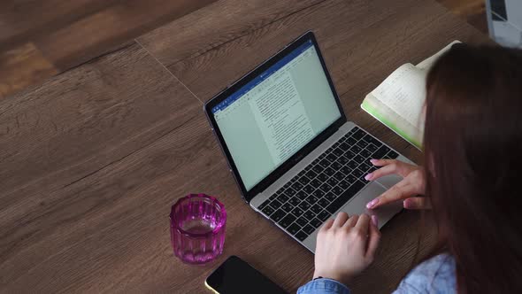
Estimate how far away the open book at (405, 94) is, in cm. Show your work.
Edges: (456, 39), (416, 147)
Physical size ≈ 22.0 cm
Size in the image = √((456 - 416)² + (147 - 39)²) = 115 px
Focal length ≈ 1180 px
Depth = focal length × physical size / size in the image = 1180 × 22.0 / 115 = 225.7 cm
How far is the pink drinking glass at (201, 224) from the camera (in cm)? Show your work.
Edges: (196, 193), (196, 264)
Physical size ≈ 12.1 cm
Size in the image = 264 - 193 = 71 px
Depth = focal length × physical size / size in the image = 1180 × 12.1 / 71 = 201.1 cm
